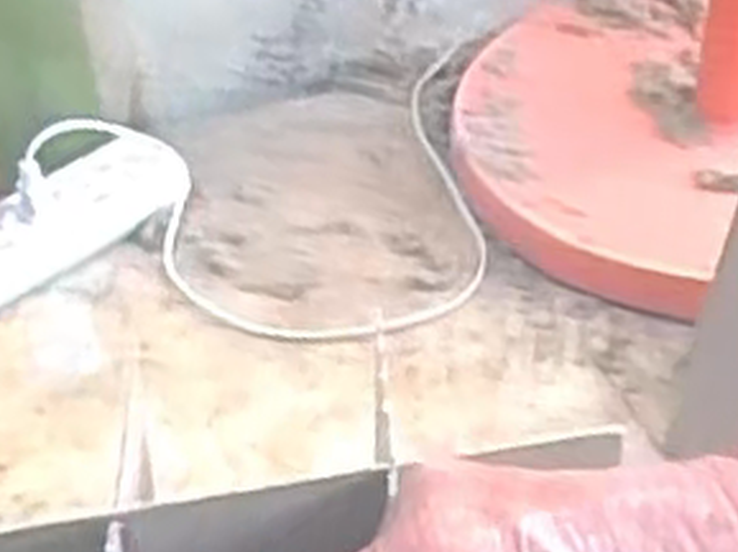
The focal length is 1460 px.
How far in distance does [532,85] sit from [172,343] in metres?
0.289

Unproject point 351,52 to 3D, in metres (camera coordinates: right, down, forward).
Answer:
(-0.012, -0.149, 0.979)

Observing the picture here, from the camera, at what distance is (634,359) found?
2.517ft

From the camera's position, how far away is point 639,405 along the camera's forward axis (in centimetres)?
74.3

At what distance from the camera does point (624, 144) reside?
0.870m

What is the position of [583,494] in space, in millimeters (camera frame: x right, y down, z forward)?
(41, 41, 280)

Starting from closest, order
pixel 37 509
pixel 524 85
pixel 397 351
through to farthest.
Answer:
pixel 37 509 < pixel 397 351 < pixel 524 85

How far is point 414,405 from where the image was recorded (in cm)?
75.0

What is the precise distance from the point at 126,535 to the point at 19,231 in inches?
14.15

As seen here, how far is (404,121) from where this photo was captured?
3.130 ft

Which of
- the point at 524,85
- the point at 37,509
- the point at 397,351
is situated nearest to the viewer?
the point at 37,509

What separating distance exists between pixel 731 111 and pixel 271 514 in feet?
1.598

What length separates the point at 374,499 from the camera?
0.518m

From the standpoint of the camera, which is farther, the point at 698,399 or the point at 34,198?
the point at 34,198

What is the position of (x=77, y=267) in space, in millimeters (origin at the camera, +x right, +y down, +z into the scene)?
(-169, -5, 844)

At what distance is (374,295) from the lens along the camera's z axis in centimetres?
82.0

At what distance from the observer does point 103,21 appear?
0.931 metres

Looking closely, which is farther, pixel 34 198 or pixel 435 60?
pixel 435 60

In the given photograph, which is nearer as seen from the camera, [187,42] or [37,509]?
[37,509]

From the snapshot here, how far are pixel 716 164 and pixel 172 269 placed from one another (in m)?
0.320

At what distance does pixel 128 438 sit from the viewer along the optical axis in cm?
56.1

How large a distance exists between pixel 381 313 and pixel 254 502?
0.297 metres

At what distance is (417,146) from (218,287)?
0.172 meters
